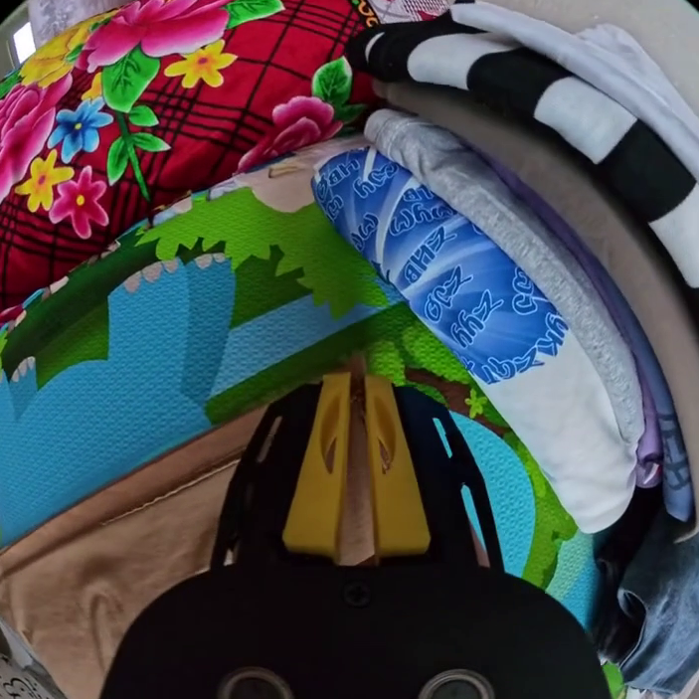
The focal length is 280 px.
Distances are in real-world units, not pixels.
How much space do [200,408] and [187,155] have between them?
32.5 cm

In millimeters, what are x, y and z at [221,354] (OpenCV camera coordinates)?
(-128, 3, 262)

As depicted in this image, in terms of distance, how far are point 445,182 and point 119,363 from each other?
0.373 meters

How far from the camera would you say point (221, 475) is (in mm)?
217

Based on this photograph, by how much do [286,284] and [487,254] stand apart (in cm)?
20.3

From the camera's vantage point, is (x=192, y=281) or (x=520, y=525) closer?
(x=520, y=525)

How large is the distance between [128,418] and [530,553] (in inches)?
17.22

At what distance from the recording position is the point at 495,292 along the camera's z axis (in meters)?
0.204

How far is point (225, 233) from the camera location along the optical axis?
324 millimetres

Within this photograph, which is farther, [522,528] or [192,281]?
[192,281]

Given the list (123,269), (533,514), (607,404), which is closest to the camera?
(607,404)

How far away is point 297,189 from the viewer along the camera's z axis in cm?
36.5

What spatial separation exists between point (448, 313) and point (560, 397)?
120 millimetres

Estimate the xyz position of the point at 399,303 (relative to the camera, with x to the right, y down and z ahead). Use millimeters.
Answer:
(53, -50, 298)

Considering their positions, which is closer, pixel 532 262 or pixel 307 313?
pixel 532 262

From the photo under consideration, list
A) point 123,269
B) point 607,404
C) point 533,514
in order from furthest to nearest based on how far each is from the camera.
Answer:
1. point 123,269
2. point 533,514
3. point 607,404

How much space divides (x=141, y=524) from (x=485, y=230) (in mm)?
408

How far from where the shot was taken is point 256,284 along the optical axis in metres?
0.296

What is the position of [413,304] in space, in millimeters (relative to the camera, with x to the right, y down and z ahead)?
(60, -44, 262)

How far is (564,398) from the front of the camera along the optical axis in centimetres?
18.7

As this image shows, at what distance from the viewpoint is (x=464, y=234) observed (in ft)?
0.717

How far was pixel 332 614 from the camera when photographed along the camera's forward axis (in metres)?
0.036

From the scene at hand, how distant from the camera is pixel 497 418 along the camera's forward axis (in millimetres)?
254
